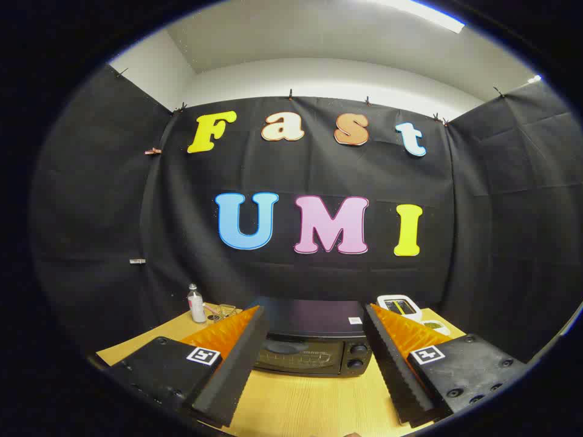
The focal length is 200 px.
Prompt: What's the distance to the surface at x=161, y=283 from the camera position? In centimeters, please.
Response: 87.5 centimeters

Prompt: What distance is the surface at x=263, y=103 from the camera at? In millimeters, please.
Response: 1059 millimeters

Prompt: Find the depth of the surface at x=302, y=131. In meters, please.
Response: 1.019 meters

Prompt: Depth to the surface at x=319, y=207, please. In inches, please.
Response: 38.1 inches

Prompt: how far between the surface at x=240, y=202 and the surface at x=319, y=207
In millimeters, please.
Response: 398 millimeters

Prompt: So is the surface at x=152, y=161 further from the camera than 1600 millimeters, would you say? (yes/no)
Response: No

